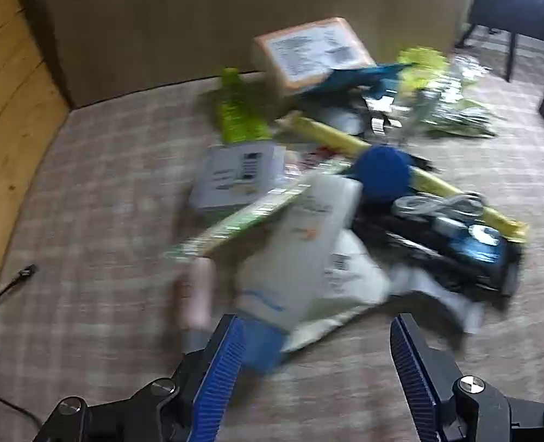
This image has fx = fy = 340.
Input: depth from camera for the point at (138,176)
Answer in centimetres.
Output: 31.3 centimetres
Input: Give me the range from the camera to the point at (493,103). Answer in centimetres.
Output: 34.9 centimetres
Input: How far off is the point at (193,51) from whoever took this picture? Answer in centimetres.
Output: 37.4 centimetres
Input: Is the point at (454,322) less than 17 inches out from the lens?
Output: yes
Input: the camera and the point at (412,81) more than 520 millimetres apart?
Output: no
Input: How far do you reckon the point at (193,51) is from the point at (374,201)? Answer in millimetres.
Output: 294 millimetres
